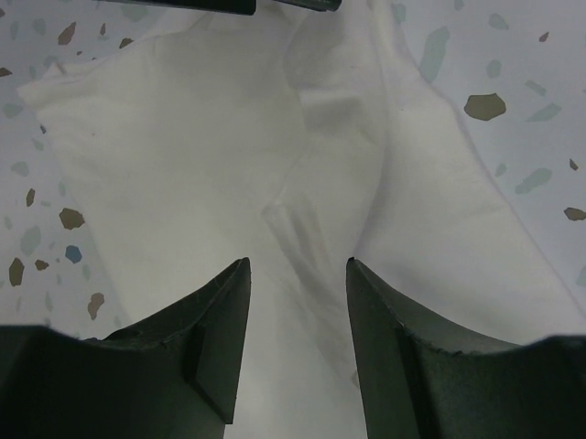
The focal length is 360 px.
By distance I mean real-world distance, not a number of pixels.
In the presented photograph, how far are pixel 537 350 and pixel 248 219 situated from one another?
0.188 meters

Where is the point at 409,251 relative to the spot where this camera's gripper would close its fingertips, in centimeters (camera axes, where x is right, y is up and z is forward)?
(5.8, 0.4, 3.8)

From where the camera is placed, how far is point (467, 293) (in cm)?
17.8

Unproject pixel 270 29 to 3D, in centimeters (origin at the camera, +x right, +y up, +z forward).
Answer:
(-1.8, 12.0, 21.8)

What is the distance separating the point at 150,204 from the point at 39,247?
0.339ft

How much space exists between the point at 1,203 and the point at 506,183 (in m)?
0.352

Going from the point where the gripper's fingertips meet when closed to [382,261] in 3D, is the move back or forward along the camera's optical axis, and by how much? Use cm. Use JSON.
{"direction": "forward", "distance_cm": 4.2}

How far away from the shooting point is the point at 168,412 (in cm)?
6.3

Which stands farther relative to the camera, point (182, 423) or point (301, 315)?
point (301, 315)

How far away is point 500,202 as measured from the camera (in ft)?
0.577

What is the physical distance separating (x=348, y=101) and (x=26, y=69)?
260 millimetres

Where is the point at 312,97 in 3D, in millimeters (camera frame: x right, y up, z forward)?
(7, 74, 208)

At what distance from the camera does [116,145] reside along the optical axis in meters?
0.249

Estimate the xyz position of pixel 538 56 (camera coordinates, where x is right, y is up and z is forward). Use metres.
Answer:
(0.117, 0.083, 0.175)

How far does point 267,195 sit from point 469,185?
0.358 ft

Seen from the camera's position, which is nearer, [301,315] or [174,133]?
[301,315]

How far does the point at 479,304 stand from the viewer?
0.176m

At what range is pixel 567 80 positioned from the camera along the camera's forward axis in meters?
0.171

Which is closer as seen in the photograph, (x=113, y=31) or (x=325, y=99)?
(x=325, y=99)

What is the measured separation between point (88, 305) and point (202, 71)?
6.99 inches

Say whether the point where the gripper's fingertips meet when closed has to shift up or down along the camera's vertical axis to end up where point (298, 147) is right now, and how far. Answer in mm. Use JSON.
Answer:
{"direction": "up", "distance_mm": 63}

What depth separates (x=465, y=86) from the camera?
0.604ft

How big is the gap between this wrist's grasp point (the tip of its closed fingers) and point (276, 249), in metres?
0.061

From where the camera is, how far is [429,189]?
7.32 inches

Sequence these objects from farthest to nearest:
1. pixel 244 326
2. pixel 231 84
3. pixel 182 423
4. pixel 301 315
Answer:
pixel 231 84, pixel 301 315, pixel 244 326, pixel 182 423

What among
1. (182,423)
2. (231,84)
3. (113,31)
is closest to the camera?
(182,423)

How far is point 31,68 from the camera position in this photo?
0.278 metres
